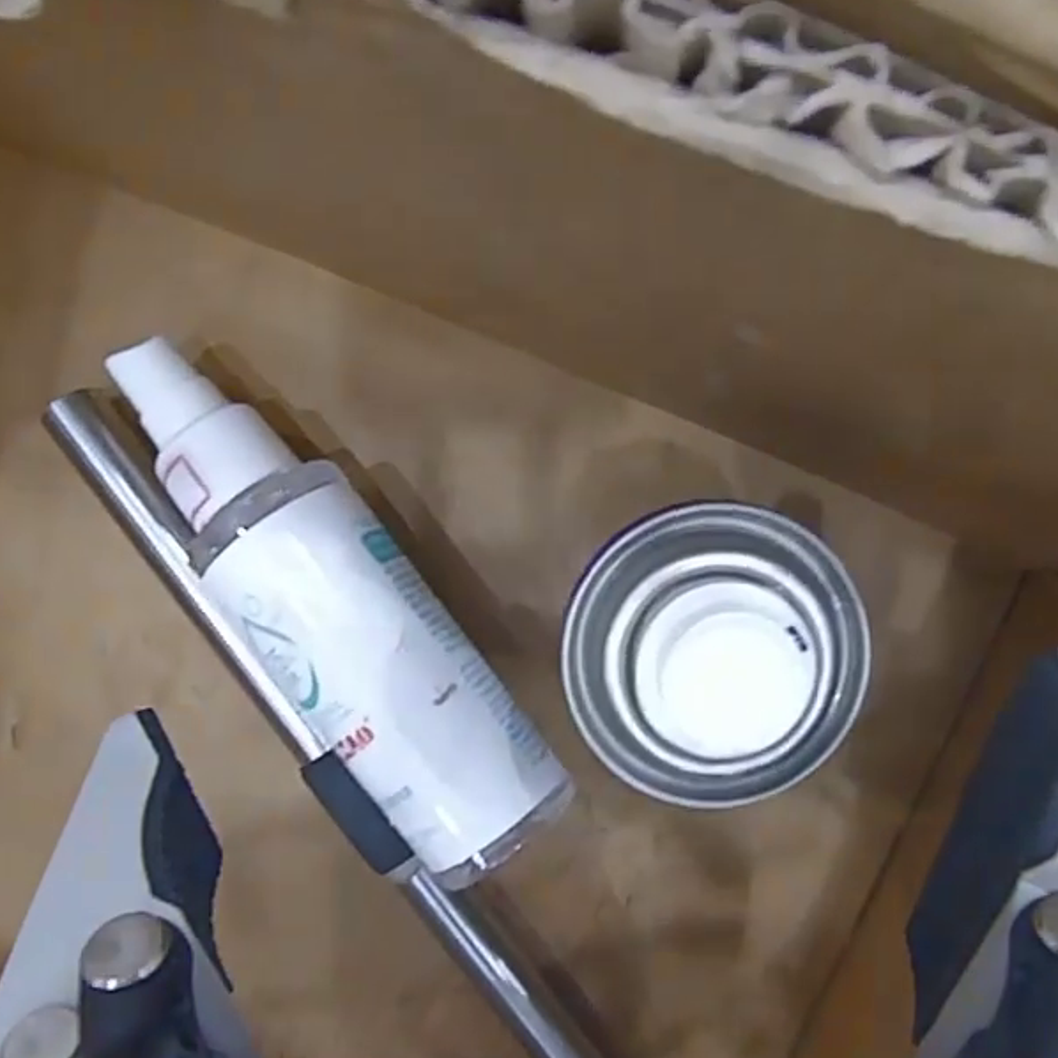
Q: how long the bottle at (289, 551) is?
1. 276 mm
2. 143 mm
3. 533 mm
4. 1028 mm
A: 2
